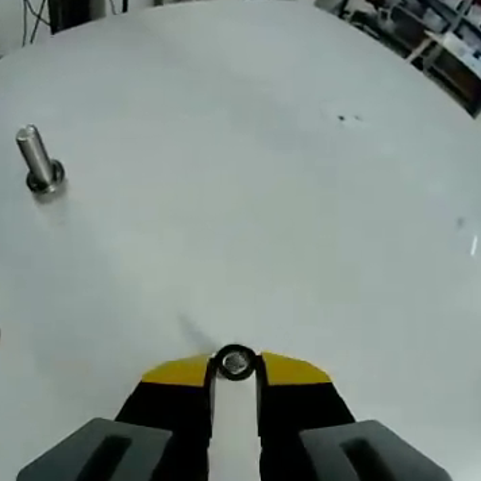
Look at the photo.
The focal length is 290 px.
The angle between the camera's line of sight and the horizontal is 60 deg.
